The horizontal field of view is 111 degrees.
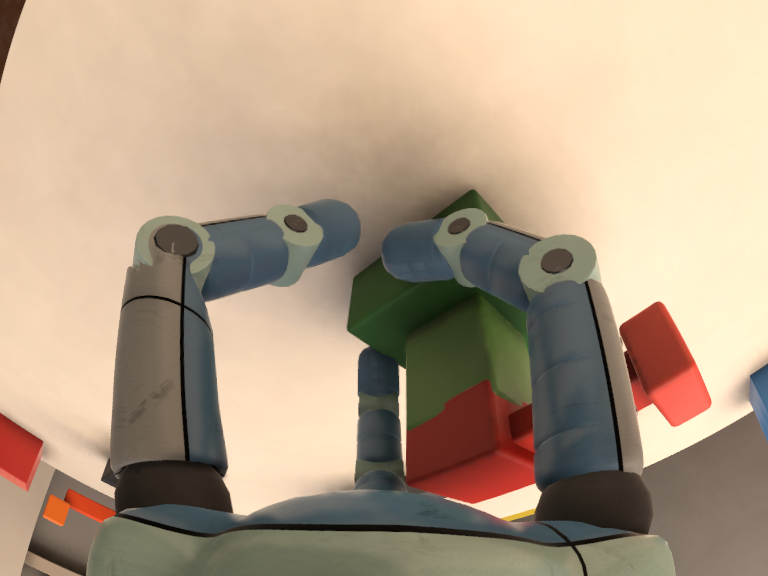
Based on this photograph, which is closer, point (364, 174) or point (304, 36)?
point (304, 36)

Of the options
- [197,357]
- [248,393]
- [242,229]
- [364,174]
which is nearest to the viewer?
[197,357]

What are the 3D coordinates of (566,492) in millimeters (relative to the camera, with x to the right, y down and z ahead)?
(26, 29, 47)

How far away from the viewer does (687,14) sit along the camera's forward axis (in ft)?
0.300

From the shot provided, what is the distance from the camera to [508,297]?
3.53 inches

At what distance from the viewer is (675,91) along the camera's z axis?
113 millimetres

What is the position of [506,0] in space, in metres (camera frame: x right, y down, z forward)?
(0.040, -0.094, 0.102)

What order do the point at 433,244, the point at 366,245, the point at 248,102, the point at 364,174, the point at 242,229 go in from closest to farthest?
1. the point at 242,229
2. the point at 433,244
3. the point at 248,102
4. the point at 364,174
5. the point at 366,245

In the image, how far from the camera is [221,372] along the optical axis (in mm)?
244

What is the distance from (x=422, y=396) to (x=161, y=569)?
106 millimetres

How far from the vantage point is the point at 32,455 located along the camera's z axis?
0.403 metres

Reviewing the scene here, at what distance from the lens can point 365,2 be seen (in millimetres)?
105

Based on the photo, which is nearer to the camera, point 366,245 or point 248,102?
point 248,102

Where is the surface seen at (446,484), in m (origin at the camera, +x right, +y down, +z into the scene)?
(0.019, 0.061, 0.112)

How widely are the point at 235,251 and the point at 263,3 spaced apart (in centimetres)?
8.9

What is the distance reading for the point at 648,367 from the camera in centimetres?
7.6

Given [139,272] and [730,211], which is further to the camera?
[730,211]

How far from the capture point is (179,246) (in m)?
0.073

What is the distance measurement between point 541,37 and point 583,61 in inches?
0.72

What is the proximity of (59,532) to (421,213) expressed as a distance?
52.21 inches

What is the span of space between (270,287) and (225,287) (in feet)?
0.358

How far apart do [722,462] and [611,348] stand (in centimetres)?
267.9

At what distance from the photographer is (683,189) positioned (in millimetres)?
142
